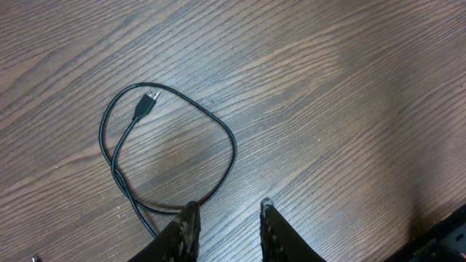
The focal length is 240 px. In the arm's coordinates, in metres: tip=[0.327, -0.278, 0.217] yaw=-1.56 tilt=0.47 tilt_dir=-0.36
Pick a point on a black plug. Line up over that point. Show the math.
Black plug: pixel (148, 101)
Going straight down, the gripper lands at: (202, 153)
Offset right in the picture ~ -0.068 m
Offset up in the picture ~ 0.067 m
Picture right, in the arm's axes = (cos(yaw), sin(yaw)) = (cos(-1.56), sin(-1.56)) = (0.011, -1.000)
Picture up, in the arm's axes = (-sin(yaw), cos(yaw)) = (1.000, 0.011)
Move = offset right * picture right + offset up * picture up = -0.068 * (0.011, -1.000) + 0.067 * (1.000, 0.011) = (0.066, 0.069) m
Goal = tip + move = (0.327, -0.278) + (0.066, 0.069) = (0.393, -0.209) m
Length of the move = sqrt(0.066**2 + 0.069**2) = 0.095 m
Lined up before the move (within 0.02 m)? 0.095 >= 0.02, so no
